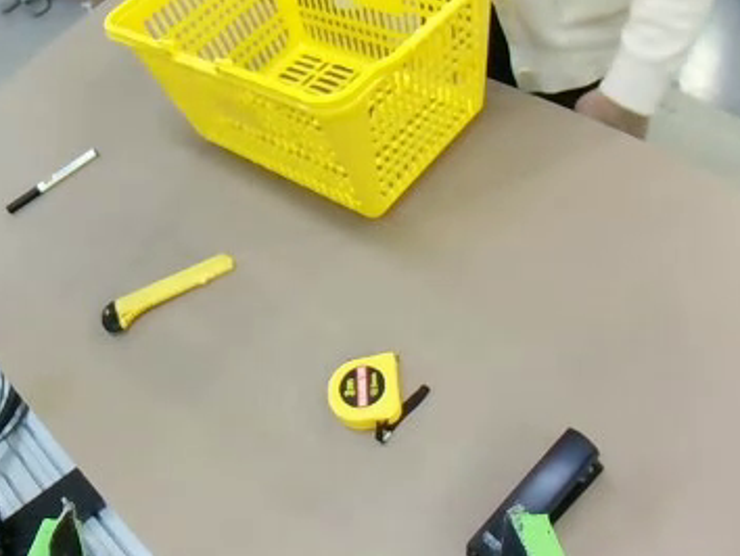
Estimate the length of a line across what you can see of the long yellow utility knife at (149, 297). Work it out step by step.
Real size: about 14.0 cm
Edge pixels: (103, 324), (225, 255)
Apparent size = sqrt((225 - 103)^2 + (324 - 255)^2) = 140 px
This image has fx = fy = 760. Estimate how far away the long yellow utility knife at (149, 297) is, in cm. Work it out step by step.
Depth = focal length * real size / apparent size = 760 * 14.0 / 140 = 76.0 cm
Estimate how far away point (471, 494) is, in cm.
55.2
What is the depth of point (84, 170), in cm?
92.5
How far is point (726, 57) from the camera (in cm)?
193.9
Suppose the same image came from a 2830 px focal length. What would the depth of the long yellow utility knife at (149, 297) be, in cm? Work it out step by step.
Depth = focal length * real size / apparent size = 2830 * 14.0 / 140 = 283.0 cm
